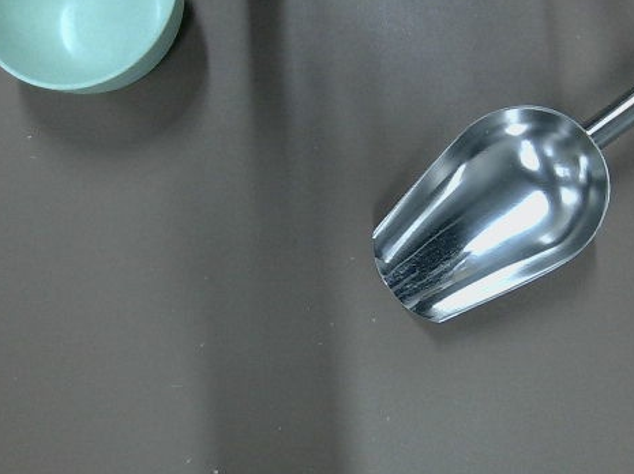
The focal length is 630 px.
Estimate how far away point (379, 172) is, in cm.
41.2
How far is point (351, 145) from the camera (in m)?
0.415
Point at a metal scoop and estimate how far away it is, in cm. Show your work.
Position in the image: (510, 203)
Edges: (509, 107), (607, 205)
Size in pixels = √((607 − 509)² + (205 − 107)²) = 139 px
Actual size ≈ 7.9 cm
Depth = focal length × actual size ÷ size in pixels = 630 × 7.9 ÷ 139 = 35.8 cm
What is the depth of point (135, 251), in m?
0.424
